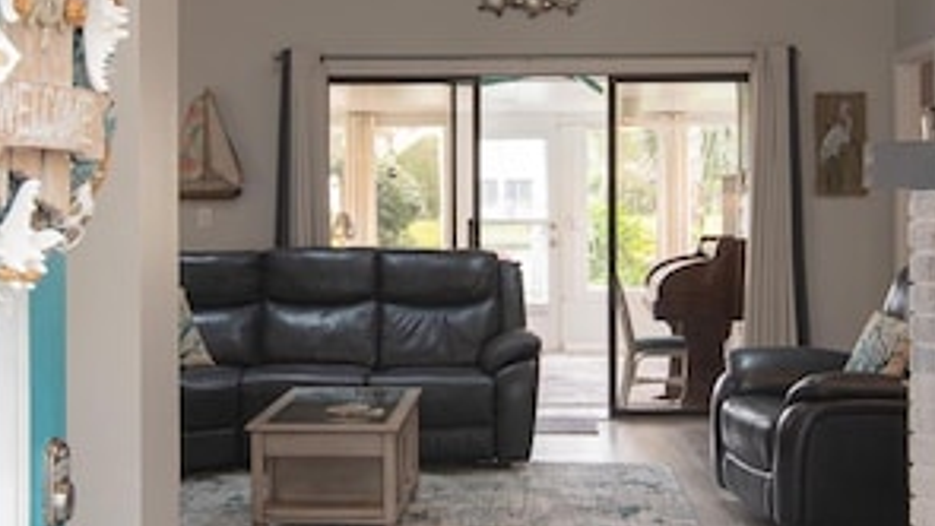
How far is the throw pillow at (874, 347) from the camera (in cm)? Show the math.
Edge pixels: (878, 309), (878, 375)
Physical size ≈ 26.7 cm
Apparent size = 375 − 309 = 66 px
Focal length ≈ 1180 px
Depth = focal length × physical size ÷ apparent size = 1180 × 26.7 ÷ 66 = 477.4 cm
